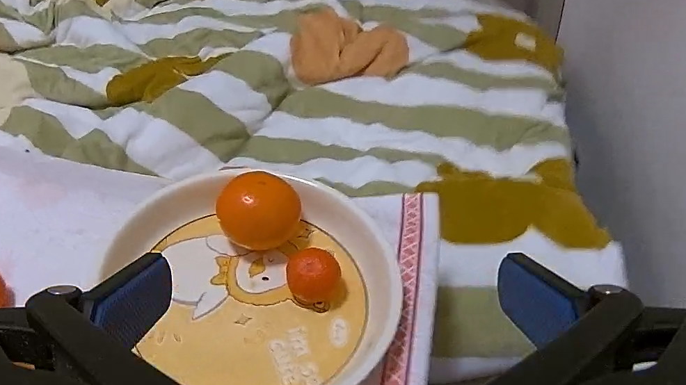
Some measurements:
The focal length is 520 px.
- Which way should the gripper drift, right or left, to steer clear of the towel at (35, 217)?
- right
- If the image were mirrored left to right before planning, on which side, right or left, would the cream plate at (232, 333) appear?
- right
